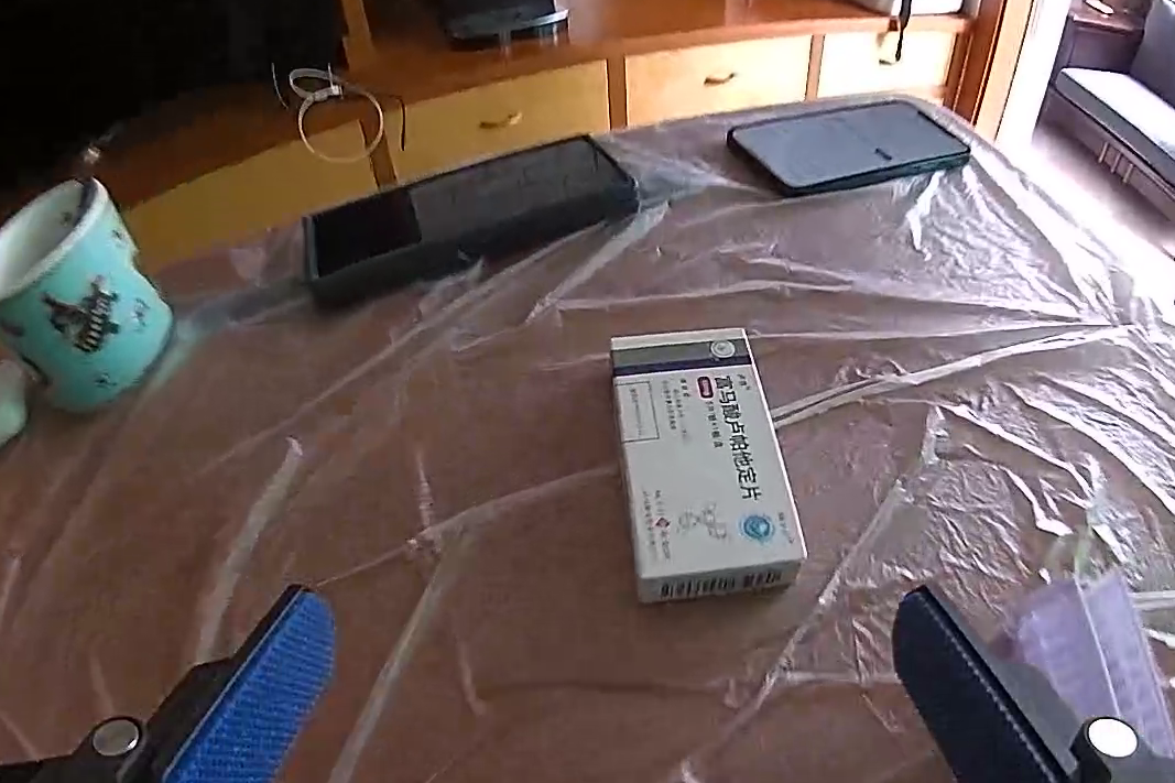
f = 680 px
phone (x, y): x=846, y=143
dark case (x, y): x=464, y=215
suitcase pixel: no suitcase in this image
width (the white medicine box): 5 cm
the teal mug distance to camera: 21 cm
